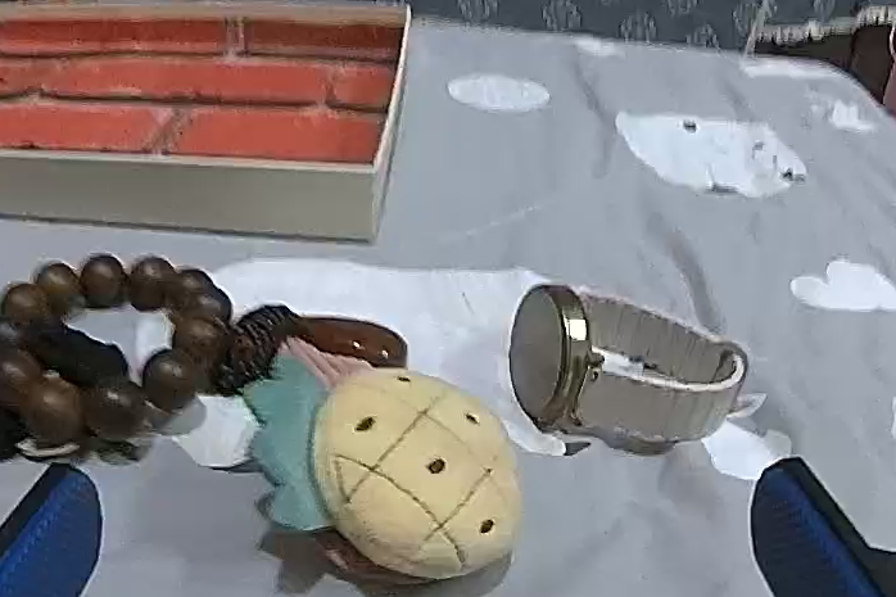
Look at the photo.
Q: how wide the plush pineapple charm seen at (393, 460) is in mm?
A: 65
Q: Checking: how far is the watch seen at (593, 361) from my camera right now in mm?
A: 232
